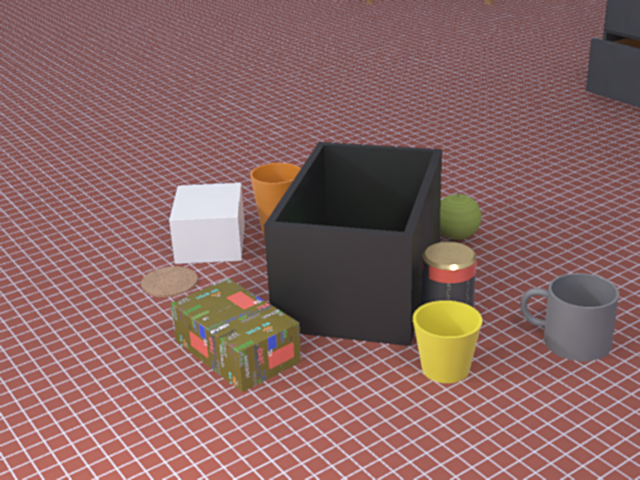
Jaw opening for the box located at [236, 333]? -> Looks like 11.4 centimeters.
Depth to the coaster, please. -> Approximately 143.5 centimeters.
How much distance separates the camera from the cup located at [442, 350]? -> 115.3 centimeters from the camera.
wondering how long the cup located at [442, 350] is -> Approximately 10.7 centimeters.
What is the true 3D distance from the cup located at [442, 350] to the mug located at [573, 322]? -> Just about 18.4 centimeters.
With the gripper opened to 10 centimeters, will the cup located at [442, 350] fit between the fingers? -> Yes.
distance from camera to the mug located at [573, 322]? -> Somewhere near 119.5 centimeters.
